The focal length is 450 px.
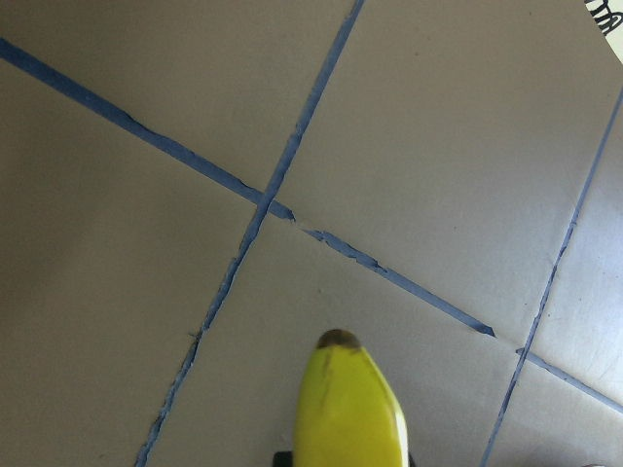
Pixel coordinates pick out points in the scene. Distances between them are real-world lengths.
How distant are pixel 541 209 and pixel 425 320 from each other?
0.213m

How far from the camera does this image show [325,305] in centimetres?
38.5

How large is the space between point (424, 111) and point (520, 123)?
0.476 ft

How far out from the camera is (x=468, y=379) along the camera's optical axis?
1.634 feet

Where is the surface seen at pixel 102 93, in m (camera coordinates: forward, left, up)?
(0.278, 0.129, 0.088)

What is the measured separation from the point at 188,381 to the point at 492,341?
0.347m

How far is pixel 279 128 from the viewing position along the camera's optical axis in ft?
1.129

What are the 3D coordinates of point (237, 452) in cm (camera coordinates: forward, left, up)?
(35.5, 5.9, -17.0)

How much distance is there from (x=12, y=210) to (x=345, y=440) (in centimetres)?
24.5

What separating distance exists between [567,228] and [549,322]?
0.397 ft

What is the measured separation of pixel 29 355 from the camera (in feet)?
0.895

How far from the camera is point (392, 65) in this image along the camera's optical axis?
395 millimetres

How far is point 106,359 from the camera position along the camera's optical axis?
0.972ft

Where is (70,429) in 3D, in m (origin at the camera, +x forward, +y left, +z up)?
(0.289, 0.155, -0.124)

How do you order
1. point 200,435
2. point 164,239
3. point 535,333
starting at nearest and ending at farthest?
point 164,239, point 200,435, point 535,333

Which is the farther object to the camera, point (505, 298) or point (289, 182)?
point (505, 298)

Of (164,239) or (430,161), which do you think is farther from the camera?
(430,161)

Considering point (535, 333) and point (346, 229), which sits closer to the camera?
point (346, 229)

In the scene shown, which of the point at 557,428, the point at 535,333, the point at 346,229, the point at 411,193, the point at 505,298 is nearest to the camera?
the point at 346,229

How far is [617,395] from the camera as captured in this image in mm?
698

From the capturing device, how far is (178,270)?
1.033 feet

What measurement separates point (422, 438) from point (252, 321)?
9.69 inches

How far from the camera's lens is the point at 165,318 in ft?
1.030
